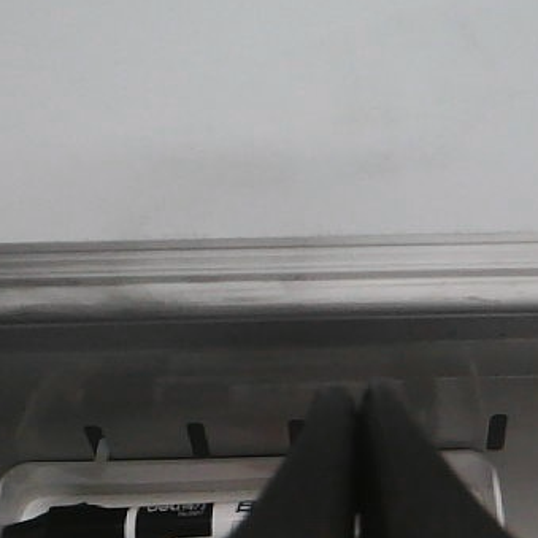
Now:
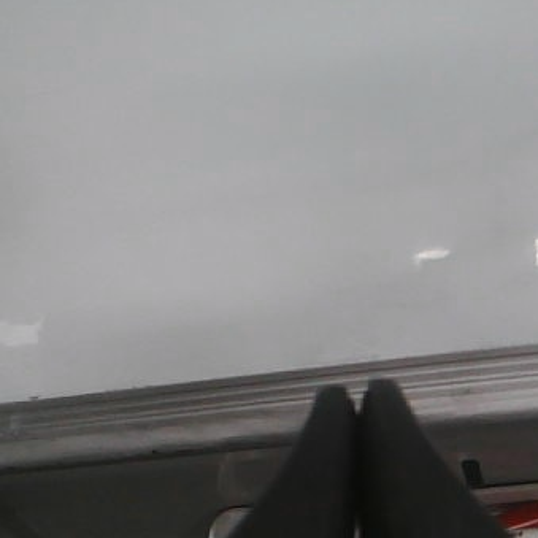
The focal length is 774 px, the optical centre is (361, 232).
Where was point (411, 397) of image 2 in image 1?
[240, 278]
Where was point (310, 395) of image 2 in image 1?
[126, 268]
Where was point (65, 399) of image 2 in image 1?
out of view
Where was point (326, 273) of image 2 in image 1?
[164, 141]
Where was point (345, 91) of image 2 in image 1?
out of view
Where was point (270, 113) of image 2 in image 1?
out of view
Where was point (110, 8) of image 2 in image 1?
out of view
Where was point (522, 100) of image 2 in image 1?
out of view
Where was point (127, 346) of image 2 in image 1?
out of view
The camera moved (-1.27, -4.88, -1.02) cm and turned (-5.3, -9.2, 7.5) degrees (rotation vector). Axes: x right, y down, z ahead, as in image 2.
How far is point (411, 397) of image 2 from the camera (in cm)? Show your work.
Same point in image 1: (240, 278)
Lens distortion: small
With the camera's turn undone = (240, 278) rotated by (5.3, 9.2, -7.5) degrees = (367, 213)
Disparity in y = 213 - 397 = -184 px
Pixels from centre = 213 - 232 = -19 px
Depth = (focal length * move down - pixels from centre * move ahead) / disparity = (774 * (-4.88) - (-19) * (-1.02)) / (-184) = (-3777.12 - 19.38) / (-184) = -3796.5 / (-184) = 20.6 cm
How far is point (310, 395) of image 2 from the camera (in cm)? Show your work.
Same point in image 1: (126, 268)
Lens distortion: small
With the camera's turn undone = (126, 268) rotated by (5.3, 9.2, -7.5) degrees = (258, 218)
Disparity in y = 218 - 395 = -177 px
Pixels from centre = 218 - 232 = -14 px
Depth = (focal length * move down - pixels from centre * move ahead) / disparity = (774 * (-4.88) - (-14) * (-1.02)) / (-177) = (-3777.12 - 14.28) / (-177) = -3791.4 / (-177) = 21.4 cm
